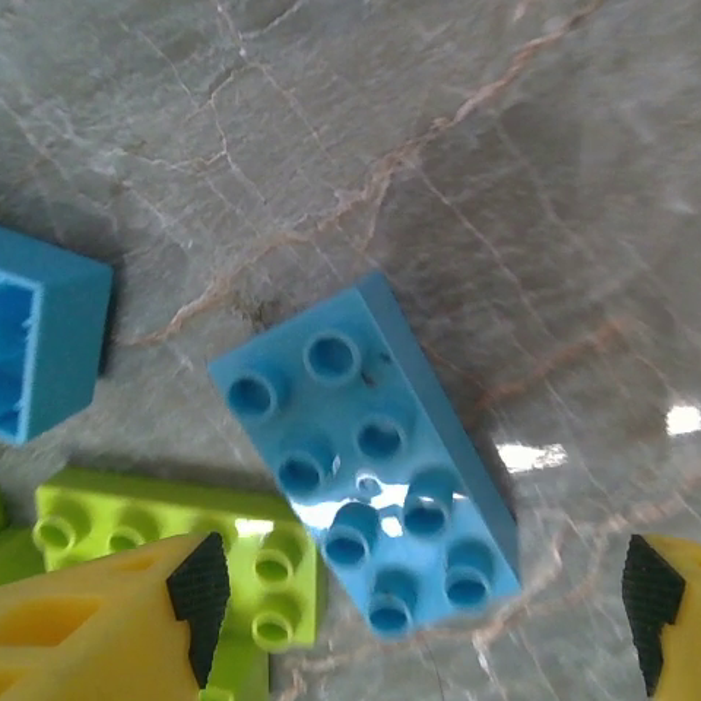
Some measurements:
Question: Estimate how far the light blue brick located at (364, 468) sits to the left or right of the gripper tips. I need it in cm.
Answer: Around 1.1 cm left.

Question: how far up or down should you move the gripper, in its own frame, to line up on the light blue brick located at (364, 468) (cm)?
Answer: 0.9 cm up relative to the gripper axis.

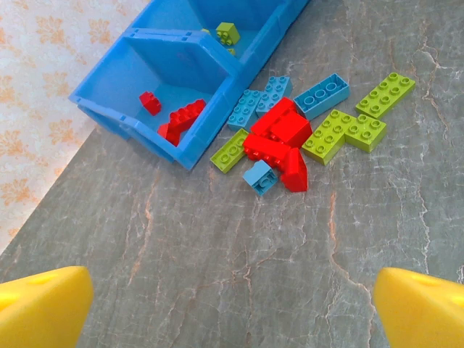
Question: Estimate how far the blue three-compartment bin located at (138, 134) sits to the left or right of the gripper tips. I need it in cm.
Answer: Around 12.5 cm left.

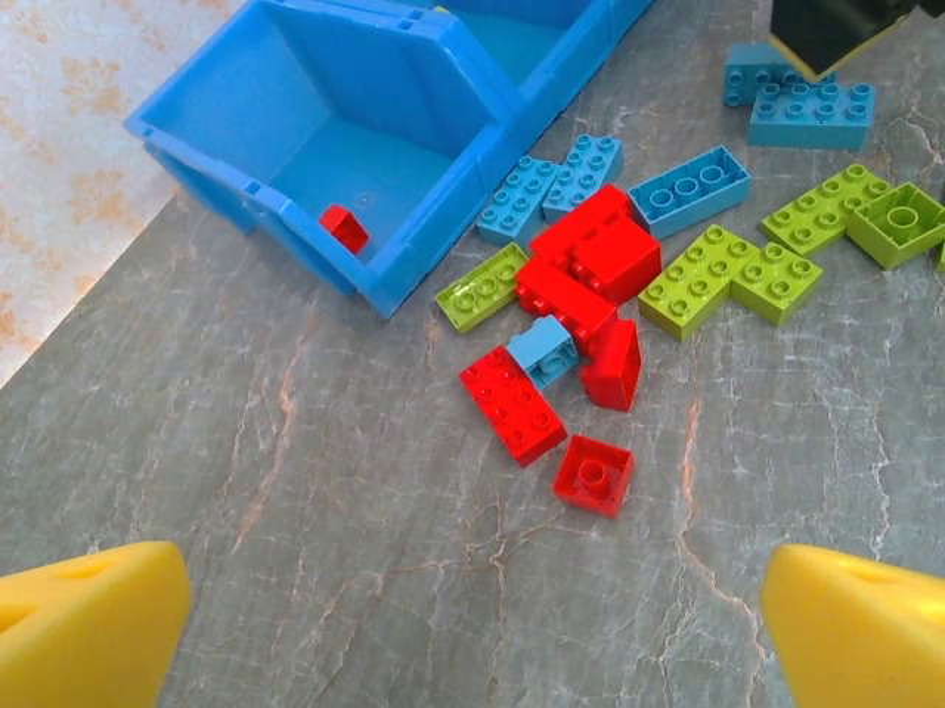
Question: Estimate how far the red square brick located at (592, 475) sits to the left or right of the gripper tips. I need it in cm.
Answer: Around 6.1 cm right.

